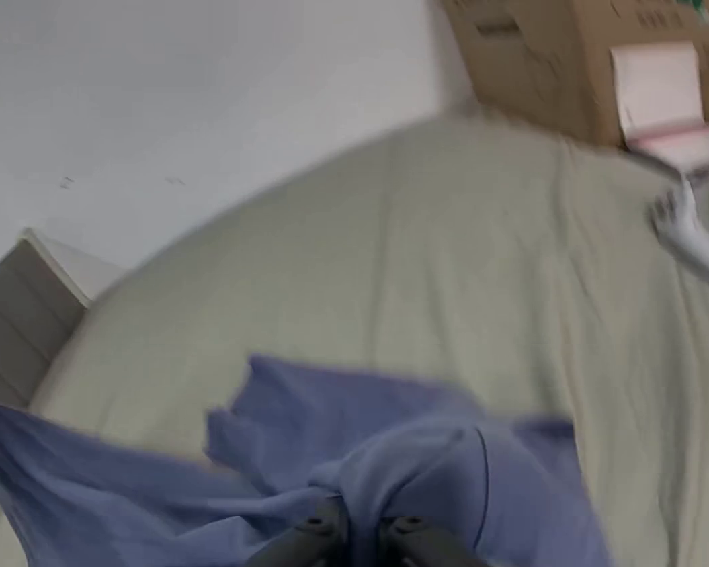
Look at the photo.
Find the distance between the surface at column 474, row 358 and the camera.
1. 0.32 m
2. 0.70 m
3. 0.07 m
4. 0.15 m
1
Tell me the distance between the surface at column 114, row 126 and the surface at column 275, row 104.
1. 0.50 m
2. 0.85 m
1
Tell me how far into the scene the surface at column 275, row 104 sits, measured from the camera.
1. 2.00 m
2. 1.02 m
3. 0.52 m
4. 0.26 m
2
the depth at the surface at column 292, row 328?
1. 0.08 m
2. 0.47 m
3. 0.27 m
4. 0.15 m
2
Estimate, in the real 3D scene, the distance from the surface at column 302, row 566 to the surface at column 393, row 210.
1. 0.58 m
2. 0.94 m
1
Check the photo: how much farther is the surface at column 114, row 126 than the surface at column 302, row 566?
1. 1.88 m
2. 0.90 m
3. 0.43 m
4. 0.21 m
2
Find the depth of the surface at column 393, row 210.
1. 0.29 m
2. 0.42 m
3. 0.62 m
3
